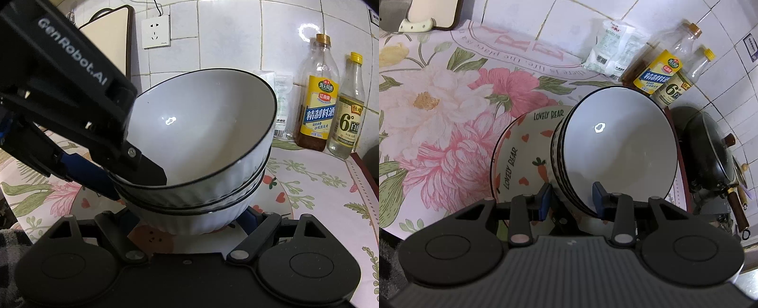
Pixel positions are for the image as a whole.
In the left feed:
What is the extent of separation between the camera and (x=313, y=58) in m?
0.257

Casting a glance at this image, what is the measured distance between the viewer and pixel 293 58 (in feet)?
0.962

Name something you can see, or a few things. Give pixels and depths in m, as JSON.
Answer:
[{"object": "wall socket", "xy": [156, 32], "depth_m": 0.373}]

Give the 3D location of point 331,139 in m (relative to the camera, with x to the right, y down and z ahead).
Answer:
(0.343, -0.061, 0.311)

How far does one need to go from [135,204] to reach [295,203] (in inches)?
8.28

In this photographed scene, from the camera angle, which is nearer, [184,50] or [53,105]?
[53,105]

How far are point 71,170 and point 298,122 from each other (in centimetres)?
42.9

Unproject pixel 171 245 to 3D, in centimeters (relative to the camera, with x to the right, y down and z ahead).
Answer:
(-1.2, 6.7, 13.7)

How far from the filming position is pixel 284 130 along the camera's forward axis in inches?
13.97

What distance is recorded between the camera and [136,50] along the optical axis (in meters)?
0.428

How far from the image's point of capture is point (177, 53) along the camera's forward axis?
0.398 meters

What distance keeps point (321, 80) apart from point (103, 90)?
15.07 inches

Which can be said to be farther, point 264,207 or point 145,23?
point 145,23

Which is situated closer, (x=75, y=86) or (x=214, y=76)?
(x=75, y=86)

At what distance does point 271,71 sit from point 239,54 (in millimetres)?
85

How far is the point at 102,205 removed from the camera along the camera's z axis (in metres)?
0.162

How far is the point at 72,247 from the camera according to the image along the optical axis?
53 millimetres

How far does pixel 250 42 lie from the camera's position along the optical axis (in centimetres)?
31.5
